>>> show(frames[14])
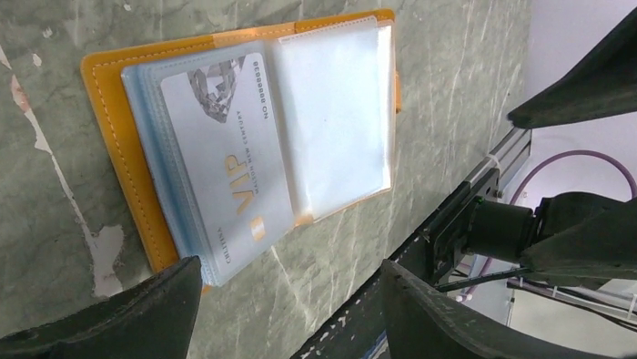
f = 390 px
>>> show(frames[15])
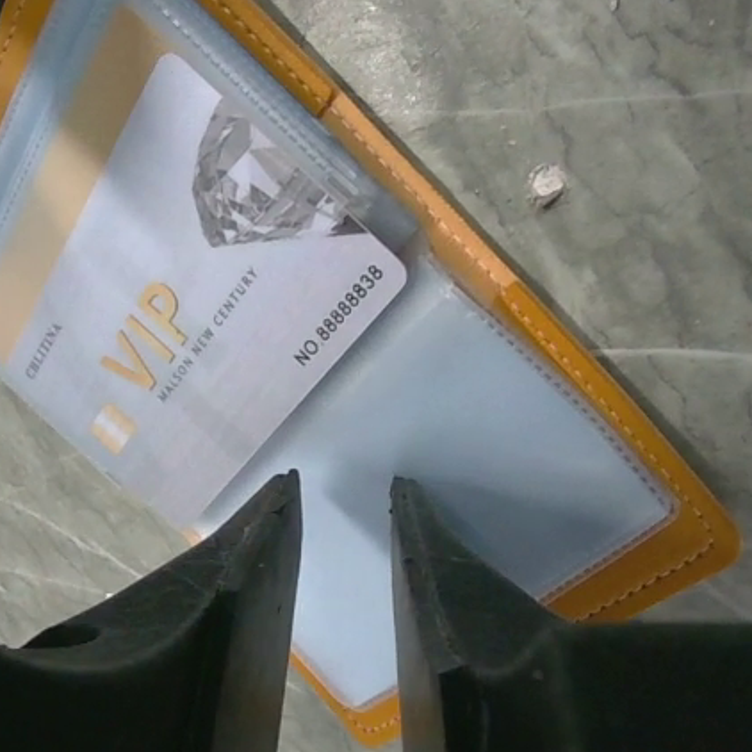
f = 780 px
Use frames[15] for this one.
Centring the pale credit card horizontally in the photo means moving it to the right.
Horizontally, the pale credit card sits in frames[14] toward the left.
